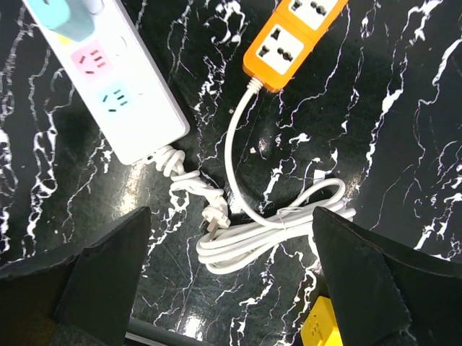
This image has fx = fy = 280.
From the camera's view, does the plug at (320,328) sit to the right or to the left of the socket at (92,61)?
right
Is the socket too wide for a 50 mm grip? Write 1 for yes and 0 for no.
0
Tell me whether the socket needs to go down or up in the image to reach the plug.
down
